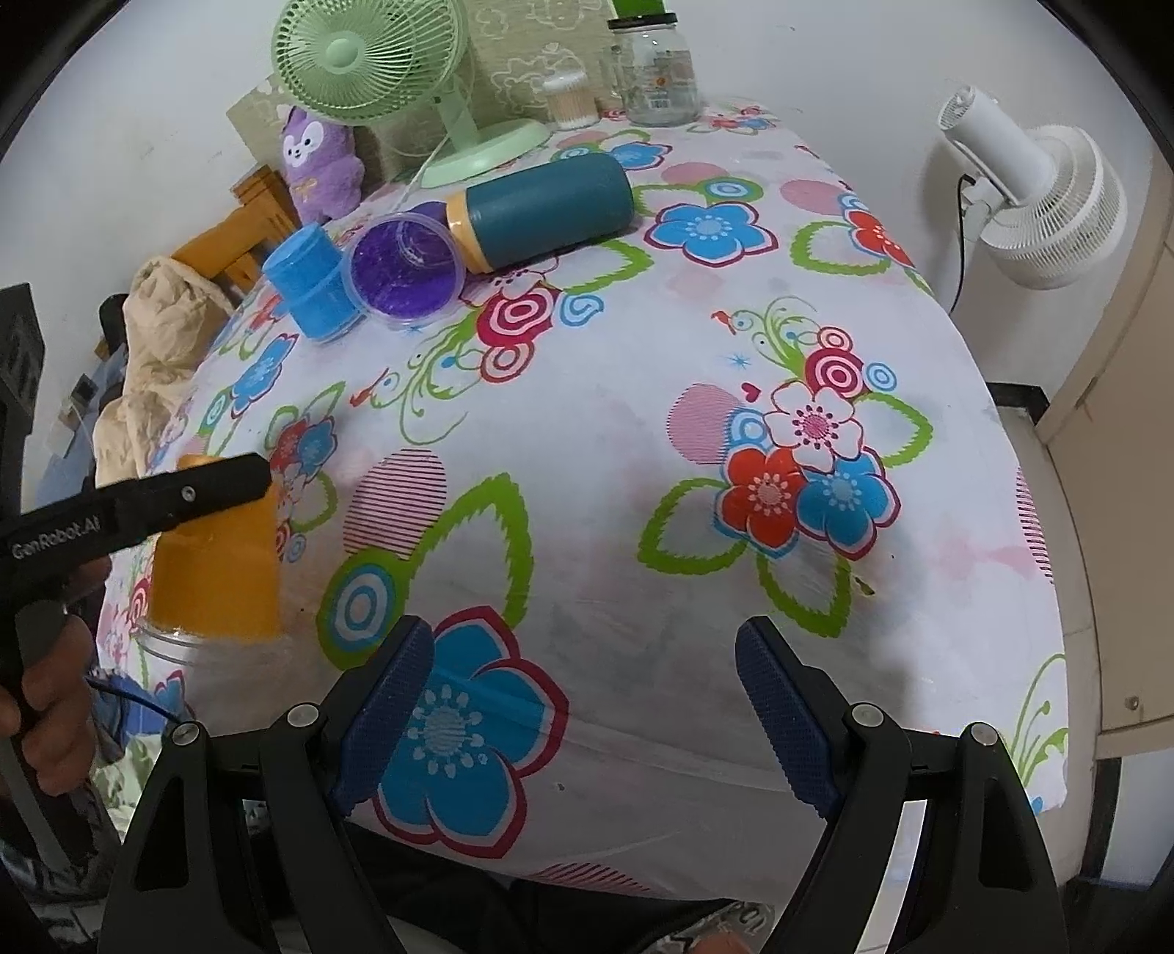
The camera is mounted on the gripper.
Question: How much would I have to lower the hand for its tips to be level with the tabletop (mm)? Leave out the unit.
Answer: 16

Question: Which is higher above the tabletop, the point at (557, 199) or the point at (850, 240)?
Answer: point at (557, 199)

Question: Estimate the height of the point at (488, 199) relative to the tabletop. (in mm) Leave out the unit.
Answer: 51

